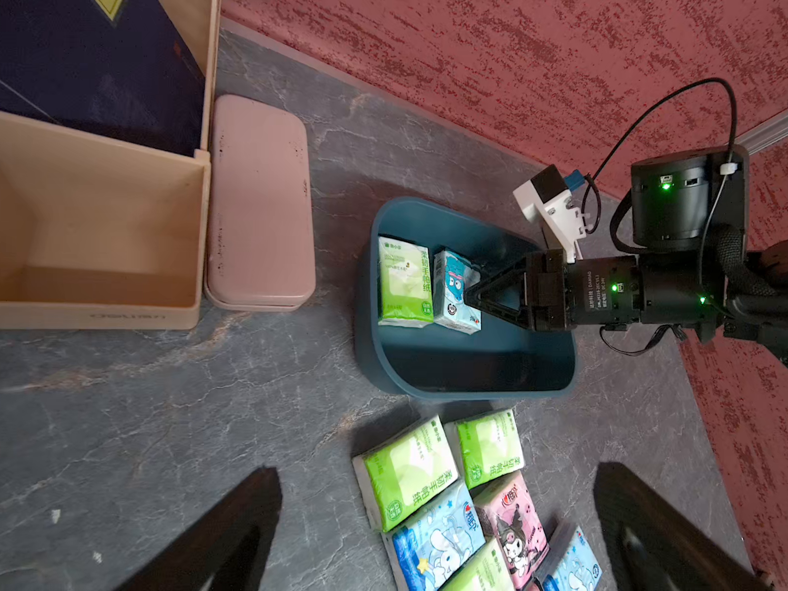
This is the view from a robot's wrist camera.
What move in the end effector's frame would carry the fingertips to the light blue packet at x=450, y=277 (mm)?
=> Shift 12 millimeters to the right, 50 millimeters down and 244 millimeters forward.
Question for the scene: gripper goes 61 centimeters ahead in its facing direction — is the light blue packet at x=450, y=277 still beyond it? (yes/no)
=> no
